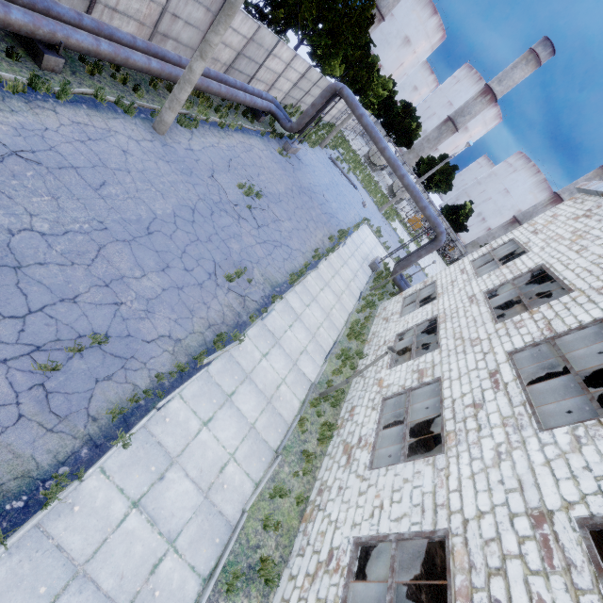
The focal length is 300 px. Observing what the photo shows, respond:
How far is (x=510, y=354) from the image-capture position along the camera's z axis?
8023 mm

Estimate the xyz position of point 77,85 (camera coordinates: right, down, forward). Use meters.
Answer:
(-7.12, -6.88, 9.59)

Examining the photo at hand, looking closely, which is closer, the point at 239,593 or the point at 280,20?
the point at 239,593

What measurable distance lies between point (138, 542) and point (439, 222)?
20.4m

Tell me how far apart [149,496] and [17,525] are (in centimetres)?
185

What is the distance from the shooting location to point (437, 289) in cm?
1530

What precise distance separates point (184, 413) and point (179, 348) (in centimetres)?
161

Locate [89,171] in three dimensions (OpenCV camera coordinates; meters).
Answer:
(-5.83, -3.57, 8.31)

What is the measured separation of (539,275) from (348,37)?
24.3 metres

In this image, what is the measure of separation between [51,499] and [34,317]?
3.23 m

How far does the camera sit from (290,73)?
23344mm

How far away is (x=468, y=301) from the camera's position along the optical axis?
1206cm

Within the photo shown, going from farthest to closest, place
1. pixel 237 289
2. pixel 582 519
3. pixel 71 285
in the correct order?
pixel 237 289
pixel 71 285
pixel 582 519

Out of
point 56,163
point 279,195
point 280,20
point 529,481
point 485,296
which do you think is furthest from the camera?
point 280,20

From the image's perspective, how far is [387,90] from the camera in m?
54.3

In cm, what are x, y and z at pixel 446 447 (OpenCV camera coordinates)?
(326, 329, 680)

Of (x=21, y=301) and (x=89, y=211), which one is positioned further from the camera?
(x=89, y=211)

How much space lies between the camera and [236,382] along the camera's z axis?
8414 mm

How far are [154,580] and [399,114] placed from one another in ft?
216

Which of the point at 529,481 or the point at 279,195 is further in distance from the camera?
the point at 279,195

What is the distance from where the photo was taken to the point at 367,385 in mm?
11555

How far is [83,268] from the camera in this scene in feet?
22.6

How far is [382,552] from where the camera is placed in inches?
343
